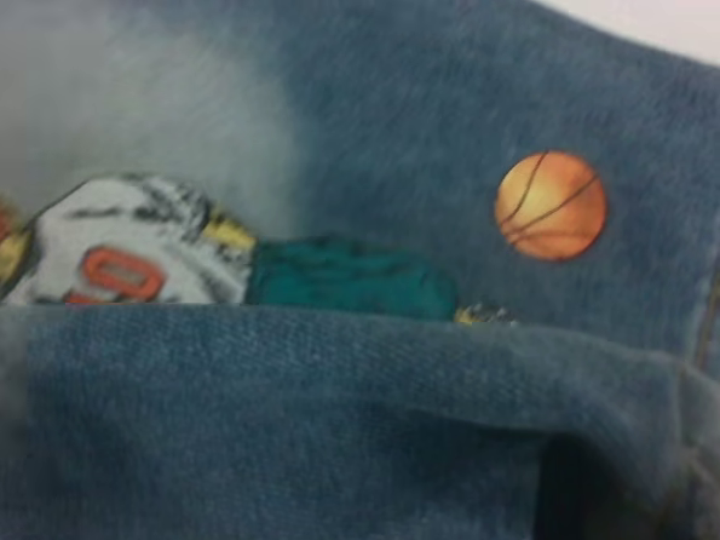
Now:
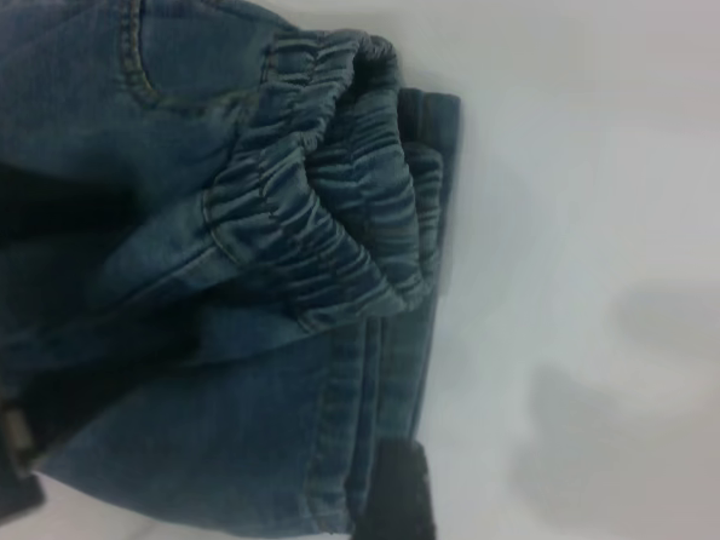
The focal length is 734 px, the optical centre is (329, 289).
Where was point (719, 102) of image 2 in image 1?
out of view
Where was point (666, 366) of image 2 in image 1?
out of view
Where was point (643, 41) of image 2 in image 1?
out of view
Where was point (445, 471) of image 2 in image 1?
out of view
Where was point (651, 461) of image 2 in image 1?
out of view
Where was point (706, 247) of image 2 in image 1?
out of view
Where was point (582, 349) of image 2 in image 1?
out of view
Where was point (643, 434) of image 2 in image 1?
out of view
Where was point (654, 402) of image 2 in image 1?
out of view
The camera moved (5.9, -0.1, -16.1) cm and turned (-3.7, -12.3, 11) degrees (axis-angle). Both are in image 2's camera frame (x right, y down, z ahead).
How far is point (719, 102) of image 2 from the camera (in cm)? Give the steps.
In image 1: out of view, so can't triangulate
Depth ~ 32.3 cm
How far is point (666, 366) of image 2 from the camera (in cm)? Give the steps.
In image 1: out of view, so can't triangulate
Depth ~ 31.7 cm
